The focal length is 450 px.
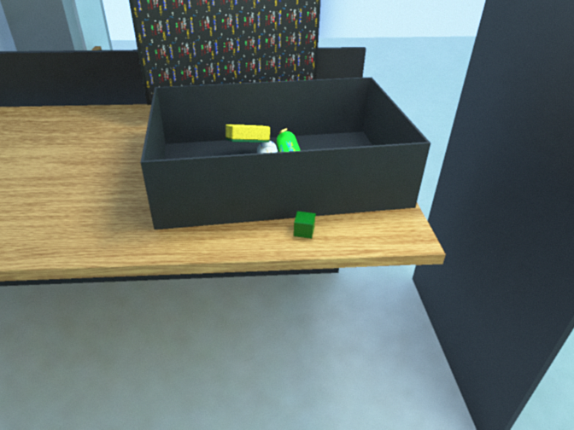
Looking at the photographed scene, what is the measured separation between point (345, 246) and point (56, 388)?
52.56 inches

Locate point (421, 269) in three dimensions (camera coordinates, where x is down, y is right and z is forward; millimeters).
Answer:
(243, 603, 2022)

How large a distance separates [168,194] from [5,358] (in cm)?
133.5

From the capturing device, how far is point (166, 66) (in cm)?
124.1

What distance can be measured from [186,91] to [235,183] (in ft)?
1.346

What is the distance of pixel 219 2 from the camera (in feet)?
3.936

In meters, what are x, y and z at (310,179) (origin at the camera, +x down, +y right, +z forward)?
(-0.076, 0.050, 0.960)

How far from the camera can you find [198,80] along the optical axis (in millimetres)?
1299

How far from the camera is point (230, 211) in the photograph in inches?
38.38

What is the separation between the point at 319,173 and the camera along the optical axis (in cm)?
95.5

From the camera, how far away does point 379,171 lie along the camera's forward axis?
978 mm

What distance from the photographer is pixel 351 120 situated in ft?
4.384

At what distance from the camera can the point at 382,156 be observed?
955 millimetres

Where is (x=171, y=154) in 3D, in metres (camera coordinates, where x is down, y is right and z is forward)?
(-0.167, -0.320, 1.232)

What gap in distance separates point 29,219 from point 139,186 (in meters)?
0.254

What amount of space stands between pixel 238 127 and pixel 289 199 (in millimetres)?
261

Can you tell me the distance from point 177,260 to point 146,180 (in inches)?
6.82

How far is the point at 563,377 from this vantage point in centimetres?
173.7
